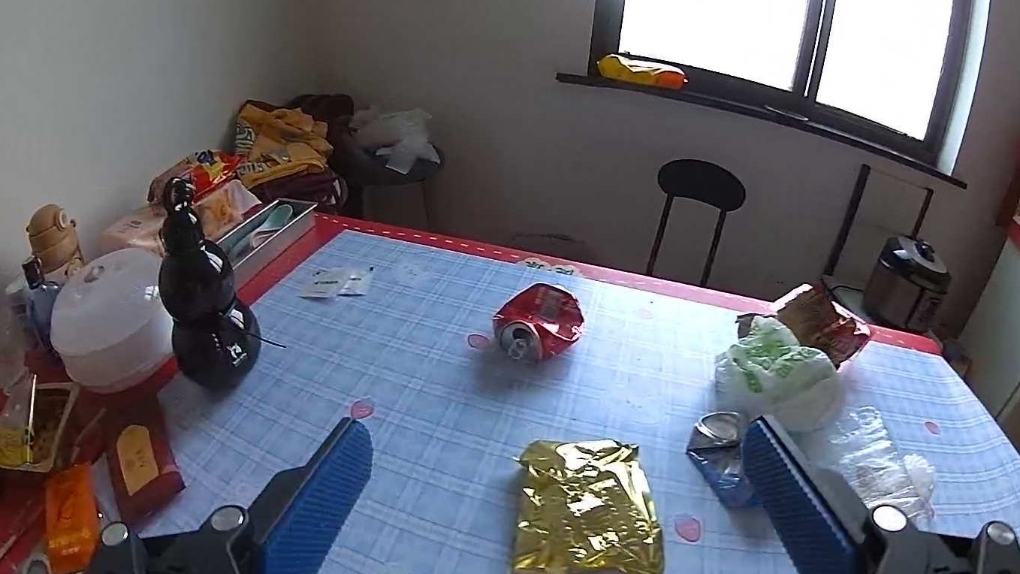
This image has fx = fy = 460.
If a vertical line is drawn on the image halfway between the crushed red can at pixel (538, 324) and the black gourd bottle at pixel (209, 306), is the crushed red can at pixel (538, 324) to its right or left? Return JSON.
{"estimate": "right"}

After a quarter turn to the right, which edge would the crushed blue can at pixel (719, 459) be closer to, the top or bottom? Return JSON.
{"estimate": "bottom"}

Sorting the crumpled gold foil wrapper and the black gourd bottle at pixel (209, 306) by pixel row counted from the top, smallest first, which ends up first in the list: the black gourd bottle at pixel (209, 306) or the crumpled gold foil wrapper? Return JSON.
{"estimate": "the black gourd bottle"}

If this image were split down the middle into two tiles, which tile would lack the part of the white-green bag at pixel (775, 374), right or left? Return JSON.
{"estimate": "left"}

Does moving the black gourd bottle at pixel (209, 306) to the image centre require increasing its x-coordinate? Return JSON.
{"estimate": "yes"}

